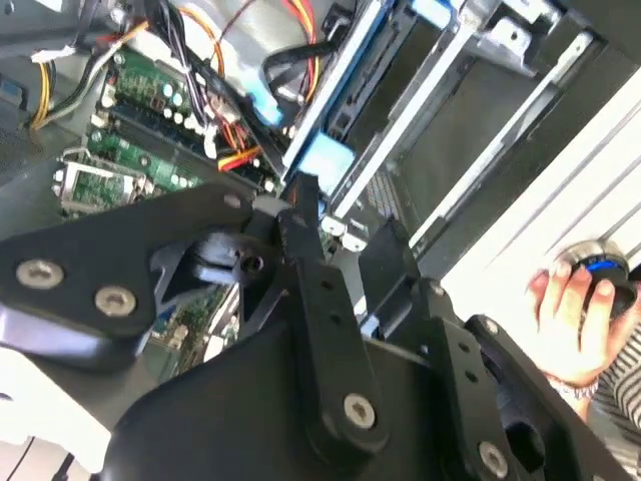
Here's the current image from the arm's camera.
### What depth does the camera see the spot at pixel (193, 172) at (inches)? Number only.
13.7

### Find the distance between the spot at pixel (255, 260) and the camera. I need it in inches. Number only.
4.1

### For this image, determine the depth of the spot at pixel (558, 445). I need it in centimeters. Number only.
8.2

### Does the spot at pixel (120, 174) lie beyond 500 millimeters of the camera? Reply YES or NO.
NO

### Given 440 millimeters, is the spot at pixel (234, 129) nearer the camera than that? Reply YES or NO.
YES

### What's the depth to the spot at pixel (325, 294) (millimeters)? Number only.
85

